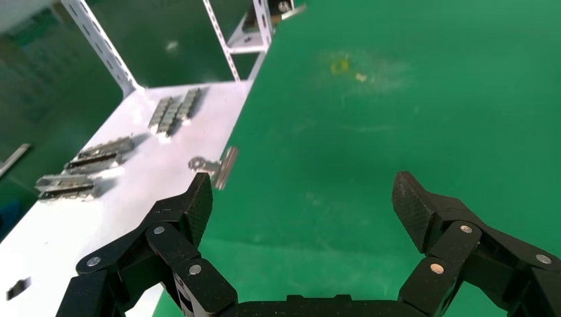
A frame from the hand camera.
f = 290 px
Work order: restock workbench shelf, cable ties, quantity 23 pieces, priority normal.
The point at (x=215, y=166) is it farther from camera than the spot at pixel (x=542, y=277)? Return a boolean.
True

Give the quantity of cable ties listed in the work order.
23 pieces

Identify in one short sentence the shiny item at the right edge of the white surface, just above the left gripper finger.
It is a silver metal clip.

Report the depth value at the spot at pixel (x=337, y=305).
0.071 metres

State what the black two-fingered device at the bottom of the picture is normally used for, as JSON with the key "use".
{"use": "gripping and picking up objects"}

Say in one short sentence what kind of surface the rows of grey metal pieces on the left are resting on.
The rows of grey metal pieces are on a white surface.

